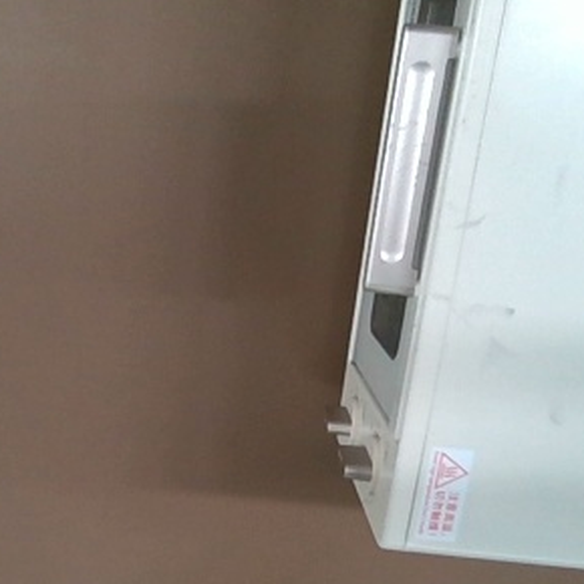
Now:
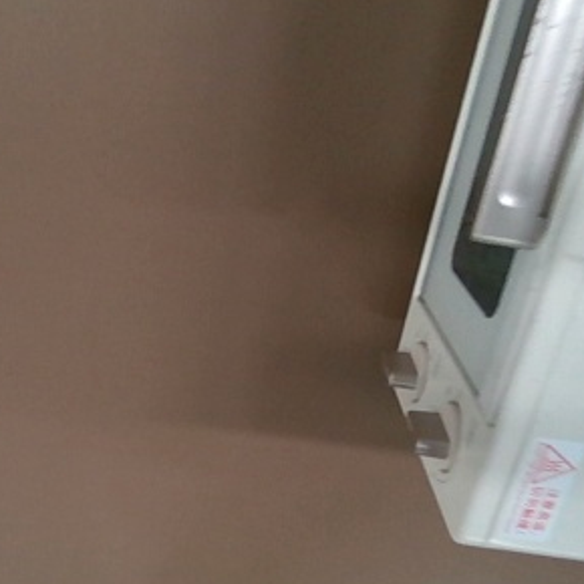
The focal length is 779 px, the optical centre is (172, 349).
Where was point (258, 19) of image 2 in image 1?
[204, 142]
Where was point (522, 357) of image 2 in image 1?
[411, 379]
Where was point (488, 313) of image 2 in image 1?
[392, 356]
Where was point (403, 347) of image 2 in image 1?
[342, 404]
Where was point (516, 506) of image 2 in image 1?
[425, 510]
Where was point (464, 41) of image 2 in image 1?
[370, 153]
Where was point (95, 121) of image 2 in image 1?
[75, 227]
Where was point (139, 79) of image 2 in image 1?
[110, 192]
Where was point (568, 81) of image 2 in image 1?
[418, 167]
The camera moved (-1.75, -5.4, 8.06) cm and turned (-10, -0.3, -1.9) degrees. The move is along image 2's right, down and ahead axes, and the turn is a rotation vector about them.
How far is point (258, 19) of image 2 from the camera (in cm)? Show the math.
Same point in image 1: (204, 142)
Lens distortion: small
Without the rotation = (204, 142) rotated by (10, 0.3, 1.9) degrees = (220, -11)
Parallax in x = 220 - 258 = -38 px
Pixels from centre = 220 - 172 = 48 px
Depth = (focal length · move right - pixels from centre · move ahead) / parallax = (779 · (-1.75) - 48 · 8.06) / (-38) = (-1363.25 - 386.88) / (-38) = -1750.13 / (-38) = 46.1 cm
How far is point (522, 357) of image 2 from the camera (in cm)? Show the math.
Same point in image 1: (411, 379)
Lens distortion: small
Without the rotation = (411, 379) rotated by (10, 0.3, 1.9) degrees = (418, 250)
Parallax in y = 250 - 357 = -107 px
Pixels from centre = 250 - 349 = -99 px
Depth = (focal length · move down - pixels from centre · move ahead) / parallax = (779 · (-5.4) - (-99) · 8.06) / (-107) = (-4206.6 - (-797.94)) / (-107) = -3408.66 / (-107) = 31.9 cm
